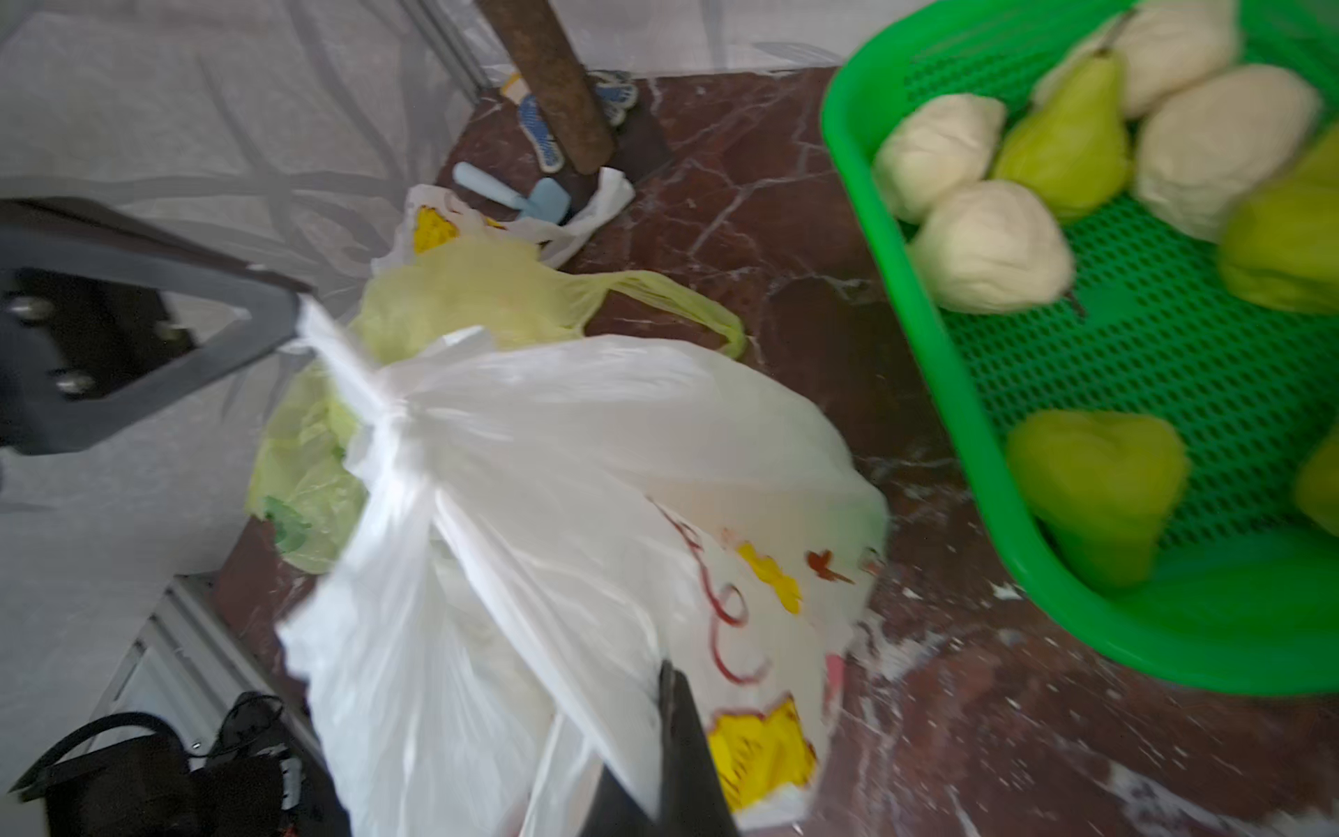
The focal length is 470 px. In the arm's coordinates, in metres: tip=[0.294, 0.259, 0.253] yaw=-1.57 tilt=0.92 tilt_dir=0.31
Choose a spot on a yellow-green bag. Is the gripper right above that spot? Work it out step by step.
Yellow-green bag: pixel (481, 280)
Where the gripper would land: (657, 689)
Gap right in the picture ≈ -0.200 m
Gap up in the picture ≈ 0.247 m
Picture right, in the arm's axes = (cos(yaw), sin(yaw)) = (cos(-1.57), sin(-1.57)) = (0.001, -1.000)
Picture up, in the arm's axes = (-sin(yaw), cos(yaw)) = (1.000, 0.001)
Move = gap right · picture right + gap up · picture up = -0.200 · (0.001, -1.000) + 0.247 · (1.000, 0.001) = (0.247, 0.200) m
Goal = tip + move = (0.294, 0.259) + (0.247, 0.200) = (0.541, 0.459) m
Distance to move = √(0.247² + 0.200²) = 0.318 m
Lined up (within 0.02 m)? 0.318 ≥ 0.02, so no
